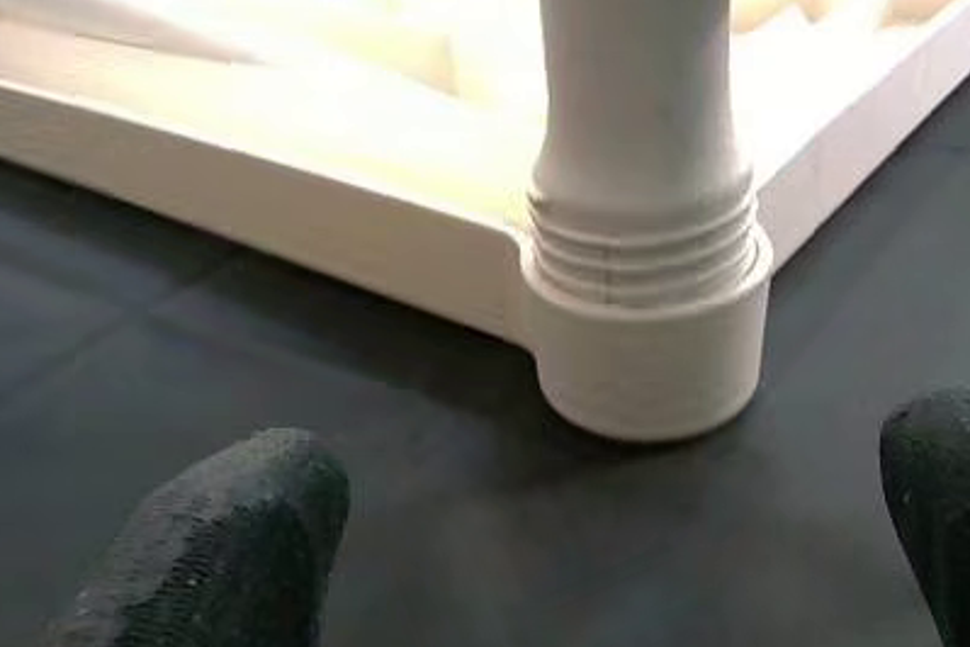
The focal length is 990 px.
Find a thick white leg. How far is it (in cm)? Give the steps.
Location: (647, 259)
Opposite edges: (538, 161), (747, 161)
Span in the image = 747 - 538 = 209 px
Actual span ≈ 3.9 cm
Depth = focal length · actual span / span in the image = 990 · 3.9 / 209 = 18.5 cm
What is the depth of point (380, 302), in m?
0.258
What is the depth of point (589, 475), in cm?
20.0
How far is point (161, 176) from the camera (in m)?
0.284
